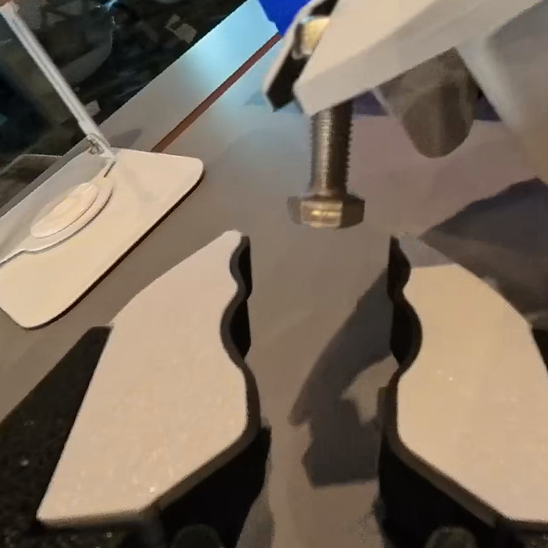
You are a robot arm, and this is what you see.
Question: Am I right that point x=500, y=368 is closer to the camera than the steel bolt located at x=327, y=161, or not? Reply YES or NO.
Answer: YES.

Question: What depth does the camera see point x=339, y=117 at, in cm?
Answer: 10.3 centimetres.

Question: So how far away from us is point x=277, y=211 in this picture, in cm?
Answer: 29.5 centimetres.

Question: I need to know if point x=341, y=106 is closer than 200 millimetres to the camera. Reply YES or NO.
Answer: YES.

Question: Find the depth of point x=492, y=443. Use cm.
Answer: 6.9 centimetres.

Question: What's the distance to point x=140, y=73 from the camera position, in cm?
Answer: 330.1 centimetres.

